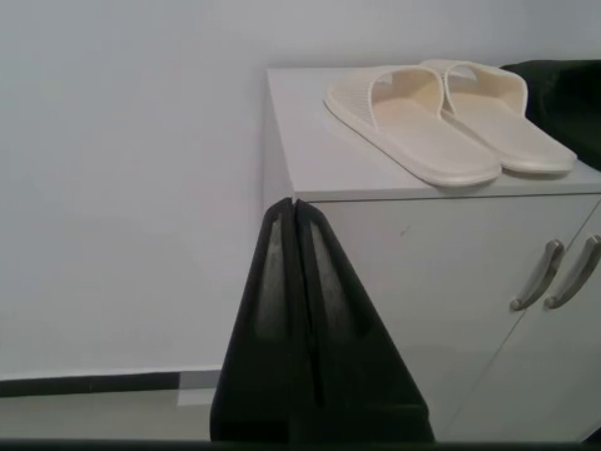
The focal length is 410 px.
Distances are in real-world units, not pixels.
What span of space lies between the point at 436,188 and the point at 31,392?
1049mm

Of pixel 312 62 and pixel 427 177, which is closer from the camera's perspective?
pixel 427 177

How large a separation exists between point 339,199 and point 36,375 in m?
0.94

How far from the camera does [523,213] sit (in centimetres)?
39.2

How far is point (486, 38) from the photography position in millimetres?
620

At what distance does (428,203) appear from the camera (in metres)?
0.36

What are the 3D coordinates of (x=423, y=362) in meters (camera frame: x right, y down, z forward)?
(0.157, 0.176, 0.537)

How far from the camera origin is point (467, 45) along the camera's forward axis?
623mm

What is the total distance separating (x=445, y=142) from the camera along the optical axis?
382 mm

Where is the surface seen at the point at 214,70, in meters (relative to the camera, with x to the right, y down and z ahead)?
(-0.122, -0.218, 0.568)

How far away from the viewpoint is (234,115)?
60.3 centimetres

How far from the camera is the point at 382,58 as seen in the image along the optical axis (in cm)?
60.5

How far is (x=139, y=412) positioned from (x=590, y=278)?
941mm

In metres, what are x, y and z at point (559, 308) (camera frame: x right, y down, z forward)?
(0.301, 0.098, 0.504)

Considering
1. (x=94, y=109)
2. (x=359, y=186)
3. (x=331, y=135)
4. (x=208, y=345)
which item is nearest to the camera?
(x=359, y=186)

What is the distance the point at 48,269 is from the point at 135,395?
433 mm

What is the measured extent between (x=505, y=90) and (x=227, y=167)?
0.39m

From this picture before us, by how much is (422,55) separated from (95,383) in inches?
38.35

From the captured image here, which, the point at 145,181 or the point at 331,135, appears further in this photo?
the point at 145,181

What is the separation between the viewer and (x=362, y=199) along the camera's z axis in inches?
13.49

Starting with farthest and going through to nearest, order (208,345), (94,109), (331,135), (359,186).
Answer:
(208,345) → (94,109) → (331,135) → (359,186)

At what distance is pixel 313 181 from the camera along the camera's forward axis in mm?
341

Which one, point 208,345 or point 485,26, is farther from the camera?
point 208,345
